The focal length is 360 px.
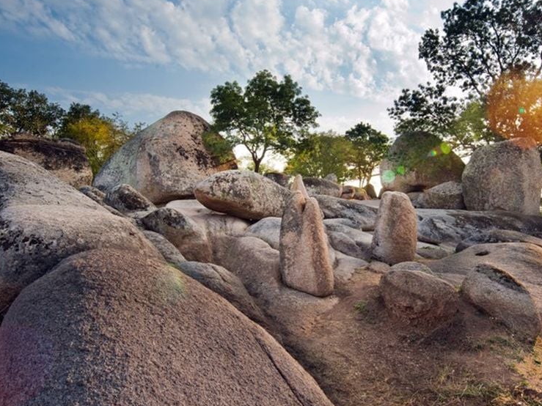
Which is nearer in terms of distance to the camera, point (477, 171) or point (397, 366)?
point (397, 366)

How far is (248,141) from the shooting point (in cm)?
2210

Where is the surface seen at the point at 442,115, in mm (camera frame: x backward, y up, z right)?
(-24203, 6037, 11837)

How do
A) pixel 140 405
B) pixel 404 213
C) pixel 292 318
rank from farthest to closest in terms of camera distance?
1. pixel 404 213
2. pixel 292 318
3. pixel 140 405

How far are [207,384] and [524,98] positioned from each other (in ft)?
84.2

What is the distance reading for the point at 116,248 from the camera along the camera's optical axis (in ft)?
16.6

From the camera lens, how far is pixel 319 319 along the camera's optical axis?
6.80 m

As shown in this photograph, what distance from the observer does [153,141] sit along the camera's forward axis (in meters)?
17.2

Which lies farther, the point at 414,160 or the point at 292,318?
the point at 414,160

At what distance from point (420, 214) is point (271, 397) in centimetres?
1492

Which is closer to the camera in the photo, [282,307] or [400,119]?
[282,307]

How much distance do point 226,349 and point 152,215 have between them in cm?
654

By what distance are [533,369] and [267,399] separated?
13.0ft

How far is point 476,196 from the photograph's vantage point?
19318 mm

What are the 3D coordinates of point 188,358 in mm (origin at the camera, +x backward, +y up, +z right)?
(-3217, -1356, -704)

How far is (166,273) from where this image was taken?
418 centimetres

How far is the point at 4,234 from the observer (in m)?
4.81

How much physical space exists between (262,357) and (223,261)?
5.64 meters

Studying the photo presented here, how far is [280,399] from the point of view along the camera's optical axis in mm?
3362

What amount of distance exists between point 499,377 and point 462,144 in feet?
72.2

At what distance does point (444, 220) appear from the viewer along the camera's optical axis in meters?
15.9

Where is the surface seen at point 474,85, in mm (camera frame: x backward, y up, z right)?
(-23944, 8080, 14000)

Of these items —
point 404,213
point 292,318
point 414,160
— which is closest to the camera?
point 292,318
